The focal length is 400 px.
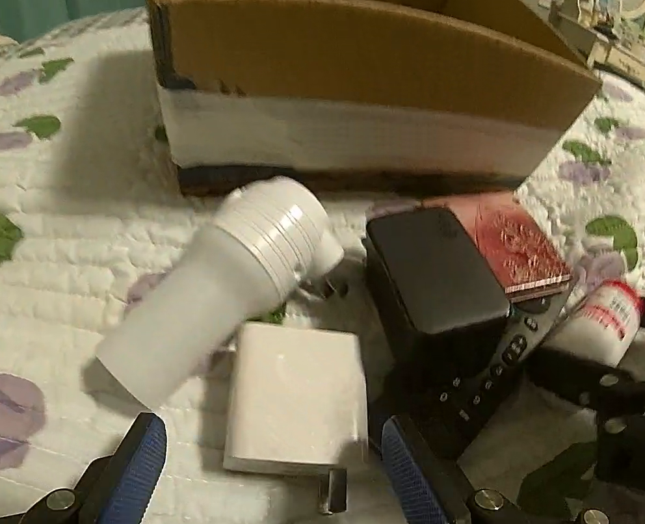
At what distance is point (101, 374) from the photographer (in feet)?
0.411

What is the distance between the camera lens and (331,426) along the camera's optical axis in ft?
0.398

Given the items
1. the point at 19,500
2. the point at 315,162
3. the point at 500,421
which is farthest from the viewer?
the point at 315,162

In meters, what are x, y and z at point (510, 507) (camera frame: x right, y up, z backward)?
(0.043, -0.050, -0.068)

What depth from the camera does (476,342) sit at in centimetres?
13.4

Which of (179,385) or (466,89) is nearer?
(179,385)

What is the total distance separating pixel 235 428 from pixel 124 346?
45 mm

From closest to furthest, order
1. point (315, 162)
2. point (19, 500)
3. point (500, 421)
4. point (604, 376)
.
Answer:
point (19, 500) → point (604, 376) → point (500, 421) → point (315, 162)

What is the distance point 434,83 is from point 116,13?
0.442 m

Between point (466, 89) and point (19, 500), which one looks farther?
point (466, 89)

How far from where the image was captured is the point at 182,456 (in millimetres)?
118

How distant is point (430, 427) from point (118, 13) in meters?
0.520

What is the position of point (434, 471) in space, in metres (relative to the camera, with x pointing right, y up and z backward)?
(0.028, -0.047, -0.081)

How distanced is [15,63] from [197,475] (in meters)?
0.378

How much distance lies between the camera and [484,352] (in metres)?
0.141

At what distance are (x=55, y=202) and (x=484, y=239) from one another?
21.0 cm

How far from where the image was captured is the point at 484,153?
0.194 meters

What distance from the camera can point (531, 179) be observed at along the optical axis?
0.254 metres

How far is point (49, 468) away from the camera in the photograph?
0.297 ft

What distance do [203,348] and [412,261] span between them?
0.082m

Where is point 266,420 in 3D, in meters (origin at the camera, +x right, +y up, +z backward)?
(-0.017, -0.050, -0.118)

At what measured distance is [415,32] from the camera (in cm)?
12.9

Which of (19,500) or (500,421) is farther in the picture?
(500,421)
